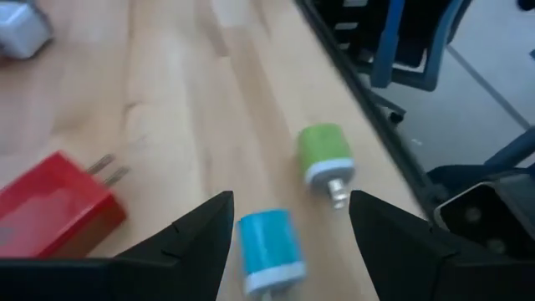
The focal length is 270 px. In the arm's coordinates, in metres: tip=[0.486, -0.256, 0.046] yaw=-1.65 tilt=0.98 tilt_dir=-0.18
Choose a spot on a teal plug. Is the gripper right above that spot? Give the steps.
Teal plug: pixel (269, 246)
Where the gripper would land: (280, 228)
Offset right in the image ≈ -0.005 m
Offset up in the image ≈ -0.008 m
Image right, in the arm's axes = (cos(yaw), sin(yaw)) = (cos(-1.65), sin(-1.65)) = (-0.079, -0.997)
Image up, in the arm's axes = (-sin(yaw), cos(yaw)) = (0.997, -0.079)
Move = offset right × image right + offset up × image up = -0.005 × (-0.079, -0.997) + (-0.008) × (0.997, -0.079) = (-0.008, 0.006) m
New position = tip + move = (0.486, -0.256) + (-0.008, 0.006) = (0.478, -0.250) m
Distance to move = √((-0.008)² + 0.006²) = 0.010 m
Lined up (within 0.02 m)? 0.010 < 0.02, so yes
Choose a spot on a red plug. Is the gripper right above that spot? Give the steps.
Red plug: pixel (54, 205)
Where the gripper would land: (280, 228)
Offset right in the image ≈ -0.108 m
Offset up in the image ≈ 0.005 m
Image right, in the arm's axes = (cos(yaw), sin(yaw)) = (cos(-1.65), sin(-1.65)) = (-0.079, -0.997)
Image up, in the arm's axes = (-sin(yaw), cos(yaw)) = (0.997, -0.079)
Move = offset right × image right + offset up × image up = -0.108 × (-0.079, -0.997) + 0.005 × (0.997, -0.079) = (0.014, 0.107) m
New position = tip + move = (0.486, -0.256) + (0.014, 0.107) = (0.500, -0.149) m
Distance to move = √(0.014² + 0.107²) = 0.108 m
Lined up (within 0.02 m)? 0.108 ≥ 0.02, so no
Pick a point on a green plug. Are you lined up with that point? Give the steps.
Green plug: pixel (325, 159)
Where the gripper would land: (280, 228)
Offset right in the image ≈ 0.028 m
Offset up in the image ≈ 0.042 m
Image right, in the arm's axes = (cos(yaw), sin(yaw)) = (cos(-1.65), sin(-1.65)) = (-0.079, -0.997)
Image up, in the arm's axes = (-sin(yaw), cos(yaw)) = (0.997, -0.079)
Move = offset right × image right + offset up × image up = 0.028 × (-0.079, -0.997) + 0.042 × (0.997, -0.079) = (0.040, -0.031) m
New position = tip + move = (0.486, -0.256) + (0.040, -0.031) = (0.526, -0.287) m
Distance to move = √(0.040² + (-0.031)²) = 0.051 m
Lined up (within 0.02 m)? 0.051 ≥ 0.02, so no
